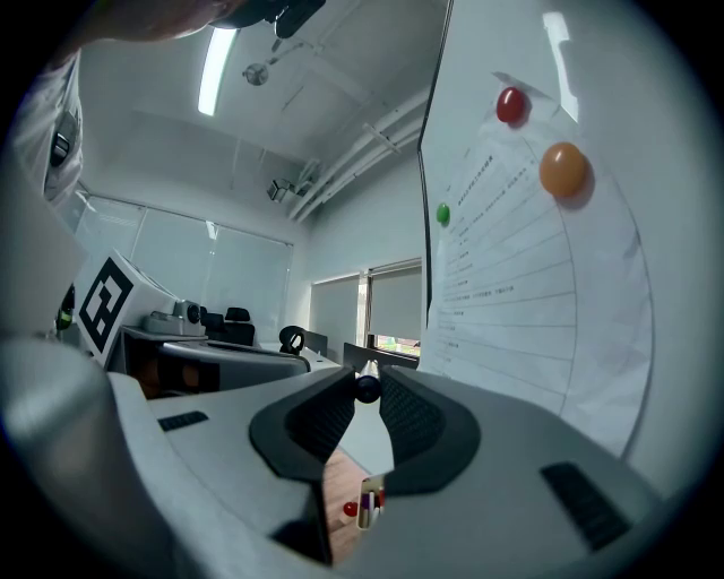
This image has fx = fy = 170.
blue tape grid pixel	Not visible.
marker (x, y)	[369, 391]
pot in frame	No.
